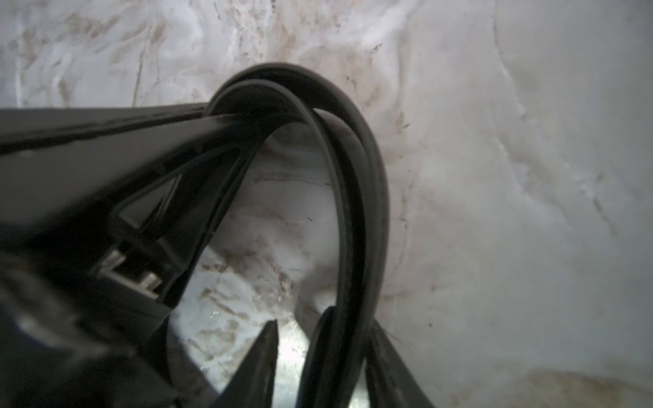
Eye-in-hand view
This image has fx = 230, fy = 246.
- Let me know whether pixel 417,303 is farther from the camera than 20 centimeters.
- nope
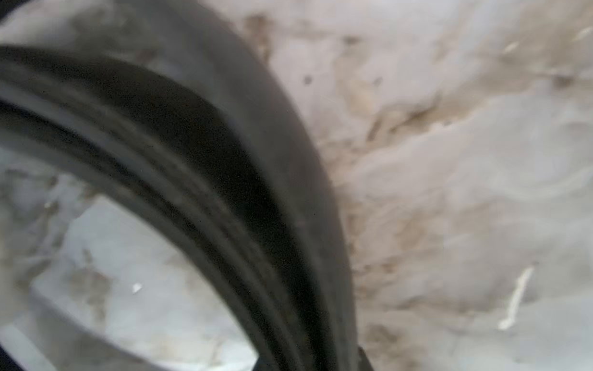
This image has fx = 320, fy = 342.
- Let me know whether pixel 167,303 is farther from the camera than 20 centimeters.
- nope
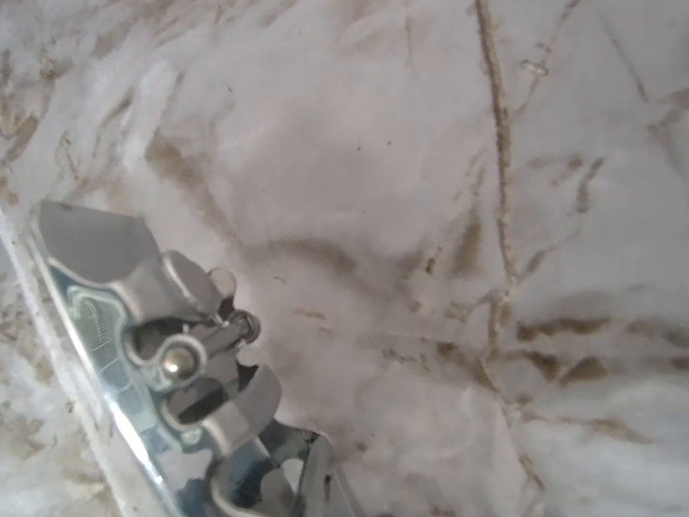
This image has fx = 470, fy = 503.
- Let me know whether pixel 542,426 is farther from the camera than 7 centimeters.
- yep
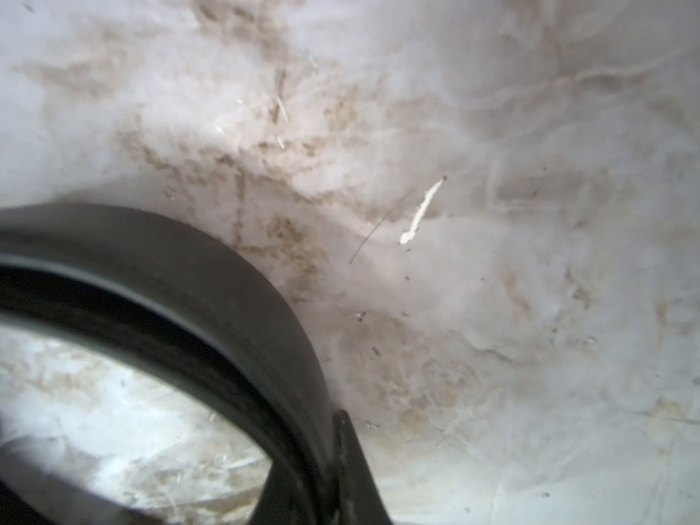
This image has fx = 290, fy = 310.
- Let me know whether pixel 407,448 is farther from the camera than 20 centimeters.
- nope
